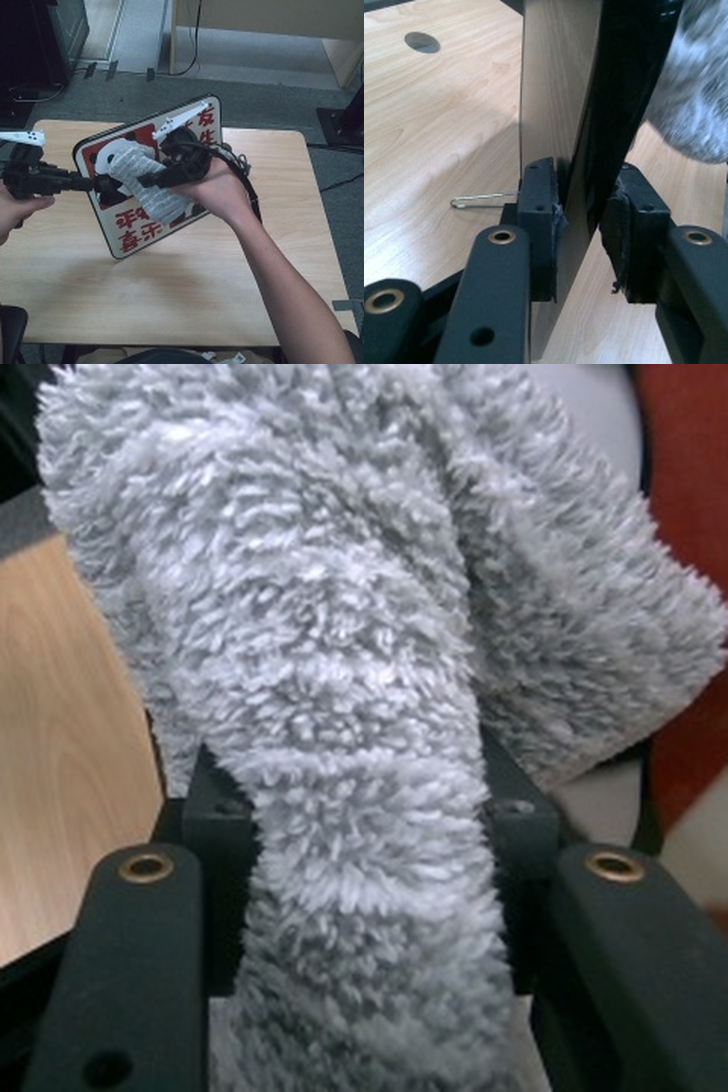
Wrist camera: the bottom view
camera-to-point at <28, 863> minus camera-to-cloth @ <356, 714>, in centimetres?
26.3 cm.

What's the depth of the point at <414, 517> in this frame, in centimetres?
7.8 cm.

Give me the direct distance from the cloth @ <356, 714> to the point at <243, 962>. (in centimetres)
3.3 cm.

What's the 3D distance the point at <171, 689> to the point at <429, 1017>, in centimetres?
5.0 cm.

How far does the point at <243, 962> lie from the point of view of this shot, in centimetres?
7.8 cm.

